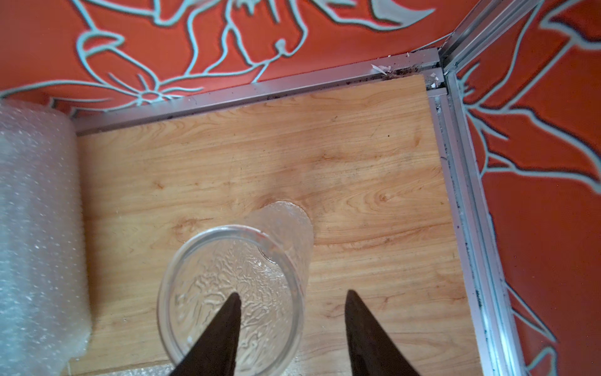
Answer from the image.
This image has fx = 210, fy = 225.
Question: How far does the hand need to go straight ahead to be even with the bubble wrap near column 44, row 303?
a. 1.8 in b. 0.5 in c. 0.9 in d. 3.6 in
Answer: d. 3.6 in

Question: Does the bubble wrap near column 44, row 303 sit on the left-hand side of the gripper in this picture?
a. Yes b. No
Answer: a. Yes

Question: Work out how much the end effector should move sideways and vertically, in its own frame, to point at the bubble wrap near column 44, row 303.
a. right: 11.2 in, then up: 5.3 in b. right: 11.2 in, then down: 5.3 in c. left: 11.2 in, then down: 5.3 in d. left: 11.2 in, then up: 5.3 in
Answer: c. left: 11.2 in, then down: 5.3 in

